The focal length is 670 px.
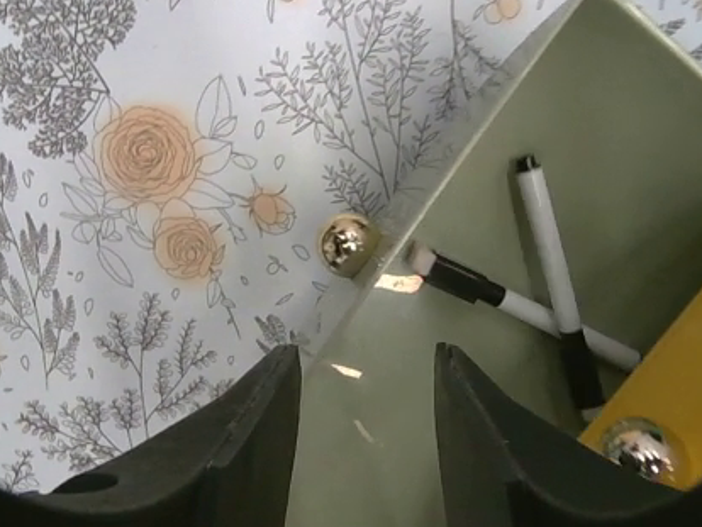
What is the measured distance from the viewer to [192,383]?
294mm

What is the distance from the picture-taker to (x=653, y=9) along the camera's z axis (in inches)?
11.26

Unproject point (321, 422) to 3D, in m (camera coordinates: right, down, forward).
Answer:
(-0.012, 0.063, 0.262)

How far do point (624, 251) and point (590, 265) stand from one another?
14 millimetres

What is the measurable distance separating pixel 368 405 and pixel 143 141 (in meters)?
0.143

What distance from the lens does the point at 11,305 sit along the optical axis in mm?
283

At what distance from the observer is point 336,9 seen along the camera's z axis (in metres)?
0.276

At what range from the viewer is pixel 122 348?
0.290 metres

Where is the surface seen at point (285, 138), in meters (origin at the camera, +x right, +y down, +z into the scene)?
(-0.027, -0.053, 0.282)

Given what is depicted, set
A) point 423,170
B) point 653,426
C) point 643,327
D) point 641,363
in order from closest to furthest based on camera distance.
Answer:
point 653,426 < point 641,363 < point 423,170 < point 643,327

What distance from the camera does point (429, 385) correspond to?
27.9 centimetres

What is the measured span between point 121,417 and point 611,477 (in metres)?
0.259

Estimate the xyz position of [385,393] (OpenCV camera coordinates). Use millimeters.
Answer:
(14, 54, 275)

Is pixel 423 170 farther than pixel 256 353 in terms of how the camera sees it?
No

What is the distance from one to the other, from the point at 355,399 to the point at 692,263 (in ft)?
0.473

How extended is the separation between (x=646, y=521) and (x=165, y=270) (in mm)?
264

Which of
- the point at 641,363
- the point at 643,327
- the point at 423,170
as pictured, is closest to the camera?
the point at 641,363

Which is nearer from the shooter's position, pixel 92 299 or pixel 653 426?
pixel 653 426

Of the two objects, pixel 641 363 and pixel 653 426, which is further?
pixel 641 363

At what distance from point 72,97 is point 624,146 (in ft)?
0.711

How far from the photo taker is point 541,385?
0.280m

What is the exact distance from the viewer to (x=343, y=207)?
0.944 ft

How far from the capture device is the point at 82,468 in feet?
0.970
